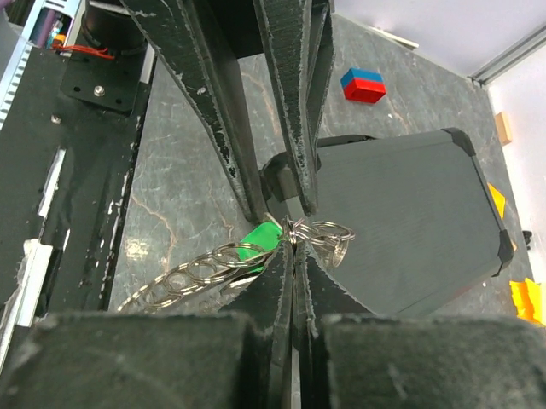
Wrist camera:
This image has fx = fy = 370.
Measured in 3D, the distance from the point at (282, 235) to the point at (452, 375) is 0.120 m.
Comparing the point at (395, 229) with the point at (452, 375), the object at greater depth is the point at (395, 229).
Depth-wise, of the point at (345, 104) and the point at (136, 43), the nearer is the point at (136, 43).
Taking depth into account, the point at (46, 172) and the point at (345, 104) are 0.420 m apart.
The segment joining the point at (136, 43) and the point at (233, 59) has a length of 0.327 m.
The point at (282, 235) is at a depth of 0.149 m.
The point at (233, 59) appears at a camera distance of 0.155 m.
